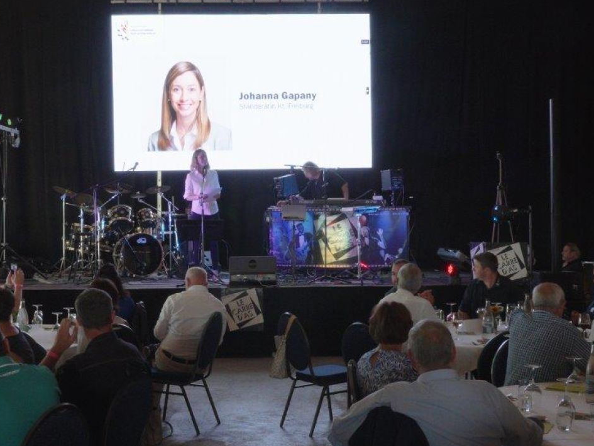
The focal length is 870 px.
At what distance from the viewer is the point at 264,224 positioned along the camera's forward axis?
12.5 m

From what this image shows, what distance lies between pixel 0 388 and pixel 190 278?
12.5 ft

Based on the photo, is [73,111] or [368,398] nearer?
[368,398]

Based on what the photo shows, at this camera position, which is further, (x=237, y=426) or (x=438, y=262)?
(x=438, y=262)

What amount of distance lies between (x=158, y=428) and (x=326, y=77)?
7.17 m

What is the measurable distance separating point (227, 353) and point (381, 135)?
4.70 m

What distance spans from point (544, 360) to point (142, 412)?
215 cm

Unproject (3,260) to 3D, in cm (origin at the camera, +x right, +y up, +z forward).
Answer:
(-394, -51, 1146)

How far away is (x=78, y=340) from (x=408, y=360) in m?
2.19

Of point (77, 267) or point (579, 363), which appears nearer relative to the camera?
point (579, 363)

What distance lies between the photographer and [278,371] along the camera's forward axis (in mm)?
6337

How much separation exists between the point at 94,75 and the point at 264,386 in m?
6.27

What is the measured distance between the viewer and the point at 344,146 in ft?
40.4

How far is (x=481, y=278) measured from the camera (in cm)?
762

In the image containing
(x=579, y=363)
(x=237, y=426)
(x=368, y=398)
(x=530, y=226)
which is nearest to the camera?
(x=368, y=398)

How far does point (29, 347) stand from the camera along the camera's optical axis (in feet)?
15.6

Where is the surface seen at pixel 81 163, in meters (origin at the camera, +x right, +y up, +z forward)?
(-3.17, 0.87, 12.61)

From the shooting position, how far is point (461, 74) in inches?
507

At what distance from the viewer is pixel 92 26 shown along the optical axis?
12490 millimetres

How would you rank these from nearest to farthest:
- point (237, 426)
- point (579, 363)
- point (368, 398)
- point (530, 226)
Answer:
1. point (368, 398)
2. point (579, 363)
3. point (237, 426)
4. point (530, 226)

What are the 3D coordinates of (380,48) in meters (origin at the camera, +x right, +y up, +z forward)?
(1.23, 2.58, 12.83)

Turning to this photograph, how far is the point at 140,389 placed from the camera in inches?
152

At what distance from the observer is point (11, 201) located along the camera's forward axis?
1250 centimetres
